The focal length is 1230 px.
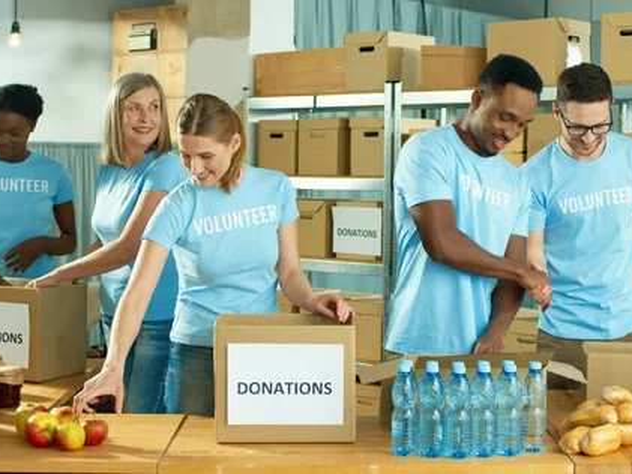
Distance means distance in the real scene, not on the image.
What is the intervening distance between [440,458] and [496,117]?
97 centimetres

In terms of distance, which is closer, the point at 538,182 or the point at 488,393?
the point at 488,393

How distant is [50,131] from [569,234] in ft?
20.8

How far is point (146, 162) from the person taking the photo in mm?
3651

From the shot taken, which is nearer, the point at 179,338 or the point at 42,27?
the point at 179,338

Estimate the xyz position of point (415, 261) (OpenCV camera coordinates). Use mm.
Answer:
(275, 69, 3407)

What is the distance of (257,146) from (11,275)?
88.8 inches

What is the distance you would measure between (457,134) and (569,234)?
554 millimetres

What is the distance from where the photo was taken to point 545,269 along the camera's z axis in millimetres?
3684

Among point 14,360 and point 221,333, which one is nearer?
point 221,333

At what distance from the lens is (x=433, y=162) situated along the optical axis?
10.8 ft

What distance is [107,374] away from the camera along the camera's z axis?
3018mm

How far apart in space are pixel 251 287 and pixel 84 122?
6409mm

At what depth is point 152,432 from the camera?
3.02 meters

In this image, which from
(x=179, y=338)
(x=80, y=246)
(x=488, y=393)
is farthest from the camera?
(x=80, y=246)

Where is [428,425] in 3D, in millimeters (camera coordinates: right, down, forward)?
(252, 422, 2751)

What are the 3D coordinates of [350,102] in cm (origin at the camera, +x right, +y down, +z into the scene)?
(17, -67, 609)

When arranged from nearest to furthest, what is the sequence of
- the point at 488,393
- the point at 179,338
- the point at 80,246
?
the point at 488,393 < the point at 179,338 < the point at 80,246

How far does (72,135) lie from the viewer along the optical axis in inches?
369

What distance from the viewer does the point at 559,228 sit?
3.67 m

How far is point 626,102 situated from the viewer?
209 inches

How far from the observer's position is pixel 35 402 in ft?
11.1

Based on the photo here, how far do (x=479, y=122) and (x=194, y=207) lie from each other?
2.60 ft
